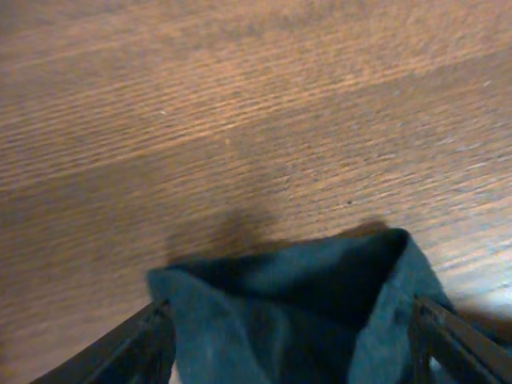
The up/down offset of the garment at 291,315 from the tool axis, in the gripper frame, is 4 cm down.
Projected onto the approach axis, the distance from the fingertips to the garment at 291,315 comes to 3 cm.
